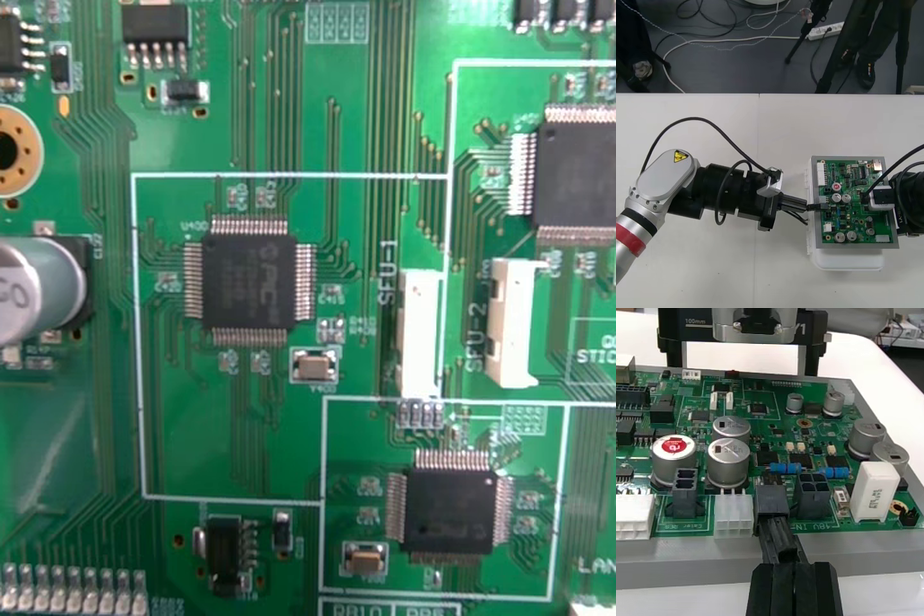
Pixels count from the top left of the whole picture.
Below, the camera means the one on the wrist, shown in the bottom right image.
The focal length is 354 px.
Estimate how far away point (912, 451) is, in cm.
47.9
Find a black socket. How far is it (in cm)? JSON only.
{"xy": [769, 496], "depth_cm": 13.2}
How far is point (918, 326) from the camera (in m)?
3.154
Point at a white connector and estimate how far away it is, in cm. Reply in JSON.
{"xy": [734, 516], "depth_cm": 12.5}
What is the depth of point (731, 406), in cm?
21.1
